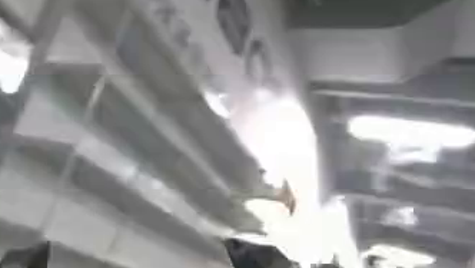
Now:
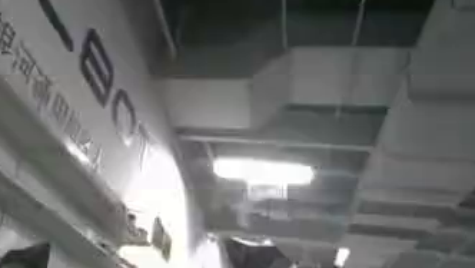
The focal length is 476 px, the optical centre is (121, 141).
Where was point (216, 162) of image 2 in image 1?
[352, 120]
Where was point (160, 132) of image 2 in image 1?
[294, 85]
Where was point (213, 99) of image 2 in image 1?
[359, 50]
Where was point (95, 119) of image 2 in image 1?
[229, 70]
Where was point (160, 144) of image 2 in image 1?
[294, 98]
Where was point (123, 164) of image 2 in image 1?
[255, 117]
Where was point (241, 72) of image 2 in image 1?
[395, 20]
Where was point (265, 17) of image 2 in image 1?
out of view
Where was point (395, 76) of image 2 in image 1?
out of view
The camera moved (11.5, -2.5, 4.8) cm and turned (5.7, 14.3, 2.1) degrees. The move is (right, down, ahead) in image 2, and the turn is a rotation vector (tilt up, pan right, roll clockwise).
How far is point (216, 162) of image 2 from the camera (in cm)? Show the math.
Same point in image 1: (352, 120)
Lens distortion: small
With the camera's turn undone = (352, 120) rotated by (-5.7, -14.3, -2.1) degrees = (219, 162)
Parallax in x = 219 − 216 = 3 px, too small to triangulate
Depth ≈ 823.8 cm
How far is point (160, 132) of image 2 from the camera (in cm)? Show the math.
Same point in image 1: (294, 85)
Lens distortion: small
With the camera's turn undone = (294, 85) rotated by (-5.7, -14.3, -2.1) degrees = (166, 131)
Parallax in x = 166 − 160 = 6 px, too small to triangulate
Depth ≈ 656.8 cm
